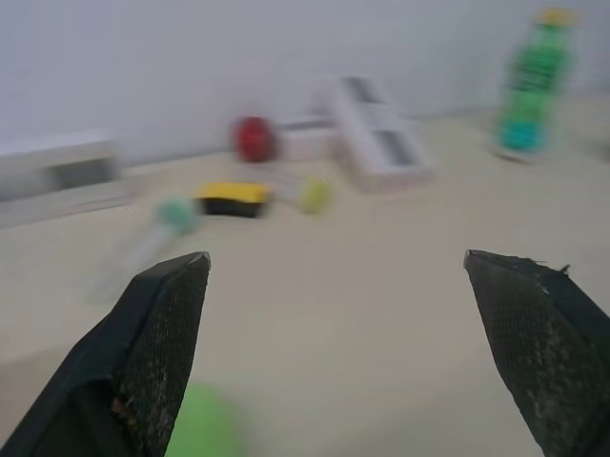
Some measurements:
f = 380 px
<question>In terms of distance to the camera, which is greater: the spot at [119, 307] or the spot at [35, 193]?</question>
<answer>spot at [35, 193]</answer>
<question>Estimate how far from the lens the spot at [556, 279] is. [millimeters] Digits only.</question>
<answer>71</answer>
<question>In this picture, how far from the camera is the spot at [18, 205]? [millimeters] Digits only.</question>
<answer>368</answer>
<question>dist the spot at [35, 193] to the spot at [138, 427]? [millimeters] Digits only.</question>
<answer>395</answer>
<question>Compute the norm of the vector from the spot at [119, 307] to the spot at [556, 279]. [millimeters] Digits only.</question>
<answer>80</answer>
